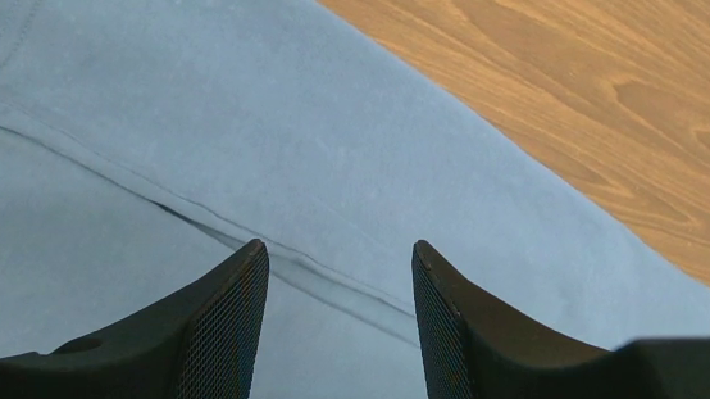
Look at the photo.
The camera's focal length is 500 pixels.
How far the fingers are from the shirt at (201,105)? 0.13m
